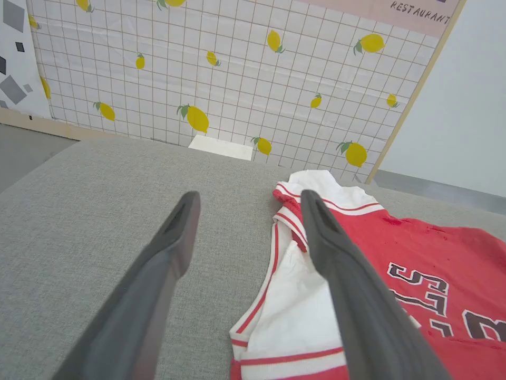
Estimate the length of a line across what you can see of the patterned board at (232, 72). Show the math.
Physical size ≈ 124.7 cm
Endpoints: (34, 33), (405, 107)
Size in the image = √((405 - 34)² + (107 - 33)²) = 378 px
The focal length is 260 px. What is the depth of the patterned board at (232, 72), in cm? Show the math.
Distance = focal length × physical size / size in the image = 260 × 124.7 / 378 = 85.8 cm
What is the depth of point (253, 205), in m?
0.340
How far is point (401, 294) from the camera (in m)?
0.255
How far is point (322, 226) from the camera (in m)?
0.089
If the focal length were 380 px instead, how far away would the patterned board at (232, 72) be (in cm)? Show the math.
Distance = focal length × physical size / size in the image = 380 × 124.7 / 378 = 125.4 cm
